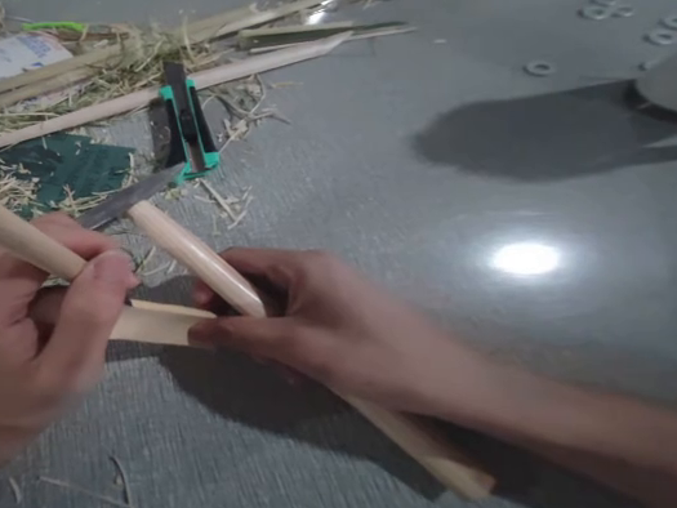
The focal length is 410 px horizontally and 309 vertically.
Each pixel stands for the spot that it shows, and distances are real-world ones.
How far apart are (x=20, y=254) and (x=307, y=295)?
145 mm

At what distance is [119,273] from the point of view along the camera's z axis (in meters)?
0.130

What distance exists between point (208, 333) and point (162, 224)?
0.084m

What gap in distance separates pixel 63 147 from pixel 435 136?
0.301m

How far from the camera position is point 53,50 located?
31.1 centimetres

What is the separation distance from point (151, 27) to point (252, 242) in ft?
1.038

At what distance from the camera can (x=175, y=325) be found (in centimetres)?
21.9

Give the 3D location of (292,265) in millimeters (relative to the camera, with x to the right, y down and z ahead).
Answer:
(-22, 9, 223)

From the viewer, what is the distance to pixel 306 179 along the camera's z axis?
0.331 metres

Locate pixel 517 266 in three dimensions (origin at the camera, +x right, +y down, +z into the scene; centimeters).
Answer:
(10.1, 0.8, 34.1)

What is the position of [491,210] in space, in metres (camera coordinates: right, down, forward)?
(0.096, -0.042, 0.358)

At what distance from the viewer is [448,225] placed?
344 mm

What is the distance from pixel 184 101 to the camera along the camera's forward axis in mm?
311

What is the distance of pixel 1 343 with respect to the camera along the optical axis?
4.38 inches

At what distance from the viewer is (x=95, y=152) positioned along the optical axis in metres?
0.288

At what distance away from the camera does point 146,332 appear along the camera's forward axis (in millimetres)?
203
